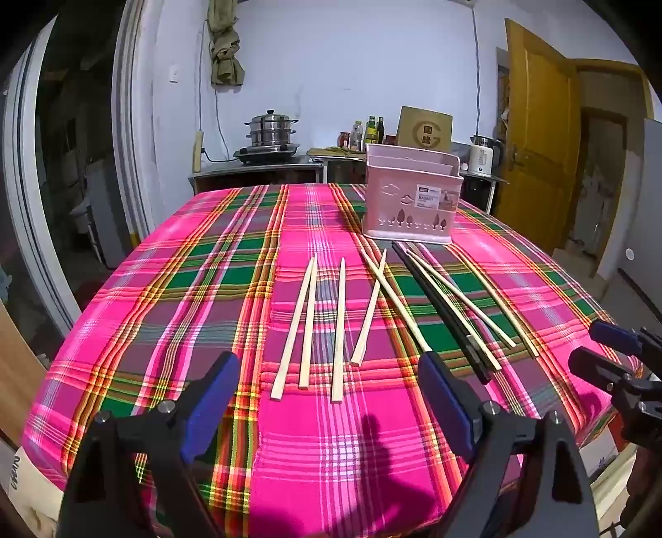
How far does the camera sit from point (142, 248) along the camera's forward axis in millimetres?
350

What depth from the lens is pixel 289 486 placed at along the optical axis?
0.11 m

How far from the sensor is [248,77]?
48.37 inches

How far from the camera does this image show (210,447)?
0.12 meters

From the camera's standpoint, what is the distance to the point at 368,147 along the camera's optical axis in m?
0.34

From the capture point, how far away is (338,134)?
4.857 ft

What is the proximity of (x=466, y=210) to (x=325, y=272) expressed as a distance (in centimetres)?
47.0

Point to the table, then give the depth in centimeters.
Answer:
[137,297], 24.3 centimeters

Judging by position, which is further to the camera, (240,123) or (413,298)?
(240,123)

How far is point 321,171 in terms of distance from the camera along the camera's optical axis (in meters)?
1.21

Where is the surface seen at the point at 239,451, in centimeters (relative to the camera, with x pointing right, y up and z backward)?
(-5.3, -10.1, -12.4)

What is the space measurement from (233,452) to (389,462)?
3.70 inches

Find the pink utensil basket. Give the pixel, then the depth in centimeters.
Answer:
[411,194], 33.6 centimeters

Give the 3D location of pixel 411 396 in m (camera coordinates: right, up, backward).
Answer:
(0.059, -0.079, -0.161)

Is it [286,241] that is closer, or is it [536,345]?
[536,345]

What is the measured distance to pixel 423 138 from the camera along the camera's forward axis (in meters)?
1.09

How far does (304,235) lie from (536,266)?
15.62 inches

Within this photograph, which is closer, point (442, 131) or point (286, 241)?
point (286, 241)

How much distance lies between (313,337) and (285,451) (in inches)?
3.94
